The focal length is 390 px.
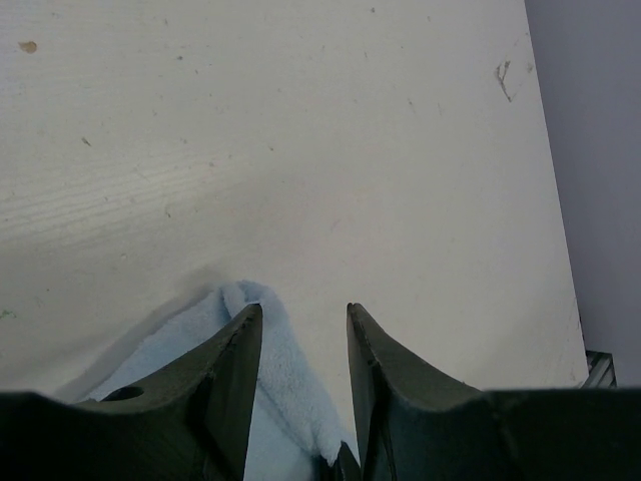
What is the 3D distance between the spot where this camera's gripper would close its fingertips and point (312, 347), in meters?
0.14

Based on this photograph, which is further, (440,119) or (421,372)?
(440,119)

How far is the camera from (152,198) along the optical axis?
0.705ft

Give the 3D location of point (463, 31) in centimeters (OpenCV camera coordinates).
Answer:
(14.1, -22.0, 40.1)

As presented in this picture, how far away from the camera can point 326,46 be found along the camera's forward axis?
0.29 meters

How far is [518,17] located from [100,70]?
0.48 meters

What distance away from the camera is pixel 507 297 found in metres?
0.44

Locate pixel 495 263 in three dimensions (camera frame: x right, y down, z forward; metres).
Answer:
(0.185, 0.021, 0.427)

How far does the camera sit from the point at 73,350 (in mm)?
191

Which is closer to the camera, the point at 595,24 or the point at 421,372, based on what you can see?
the point at 421,372

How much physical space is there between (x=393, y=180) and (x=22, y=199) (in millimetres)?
251

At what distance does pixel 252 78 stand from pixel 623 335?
64.3cm

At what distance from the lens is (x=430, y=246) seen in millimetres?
359

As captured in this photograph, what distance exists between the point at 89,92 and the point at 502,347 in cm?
43.8

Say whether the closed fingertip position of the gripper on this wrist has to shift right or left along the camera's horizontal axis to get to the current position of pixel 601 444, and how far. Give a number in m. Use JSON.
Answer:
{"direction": "right", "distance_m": 0.030}

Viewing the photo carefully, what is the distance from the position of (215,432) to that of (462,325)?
34.8cm

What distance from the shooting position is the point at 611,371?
0.62m

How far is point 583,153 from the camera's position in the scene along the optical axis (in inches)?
20.94

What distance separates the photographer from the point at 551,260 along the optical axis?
0.51 m

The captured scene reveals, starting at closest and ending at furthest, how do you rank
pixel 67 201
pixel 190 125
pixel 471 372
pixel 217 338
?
pixel 217 338, pixel 67 201, pixel 190 125, pixel 471 372

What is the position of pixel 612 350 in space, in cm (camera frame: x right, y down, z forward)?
(44.6, 16.6, 60.3)

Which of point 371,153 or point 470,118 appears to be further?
point 470,118

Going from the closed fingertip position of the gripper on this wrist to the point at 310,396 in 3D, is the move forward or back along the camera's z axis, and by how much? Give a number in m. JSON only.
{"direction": "forward", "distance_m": 0.090}

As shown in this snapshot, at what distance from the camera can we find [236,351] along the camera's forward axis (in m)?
0.10

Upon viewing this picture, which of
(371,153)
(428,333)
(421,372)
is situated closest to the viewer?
(421,372)

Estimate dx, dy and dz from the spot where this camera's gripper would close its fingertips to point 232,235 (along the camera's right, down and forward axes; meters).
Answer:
(-0.050, -0.029, 0.095)

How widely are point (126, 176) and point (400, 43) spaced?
0.26m
